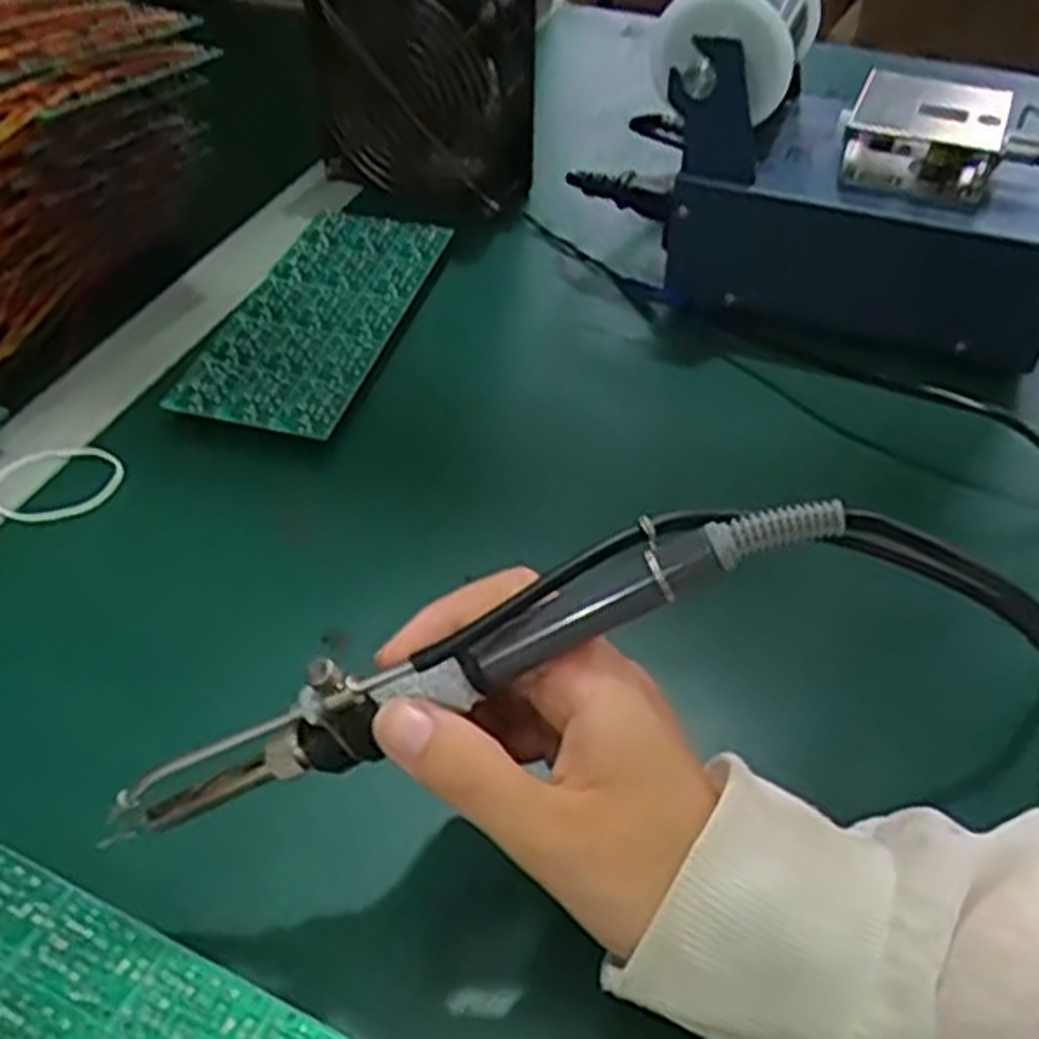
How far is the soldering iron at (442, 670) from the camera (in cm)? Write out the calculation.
Opposite edges: (100, 844), (846, 506)
True size across the view ≈ 20.5 cm
Size in pixels = √((846 - 100)² + (844 - 506)²) = 819 px
Focal length ≈ 1050 px
Depth = focal length × true size / size in pixels = 1050 × 20.5 / 819 = 26.3 cm
